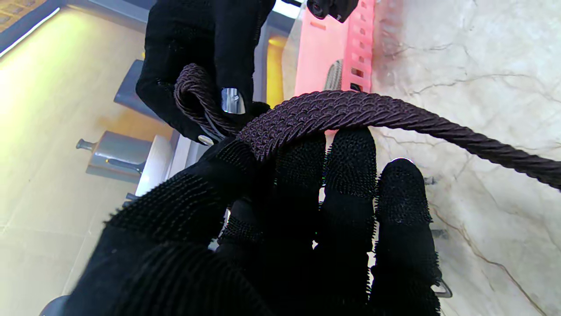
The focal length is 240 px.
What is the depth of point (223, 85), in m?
0.133
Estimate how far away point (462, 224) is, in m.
0.210
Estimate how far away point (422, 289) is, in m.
0.092
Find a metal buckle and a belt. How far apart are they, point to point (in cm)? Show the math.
Metal buckle: pixel (232, 100), depth ≈ 13.2 cm
Belt: pixel (332, 112), depth ≈ 9.1 cm
Offset across the image ≈ 4.8 cm
Depth offset = 13.2 - 9.1 = 4.1 cm
Distance = sqrt(offset across the image^2 + depth offset^2) = sqrt(4.8^2 + 4.1^2) = 6.3 cm
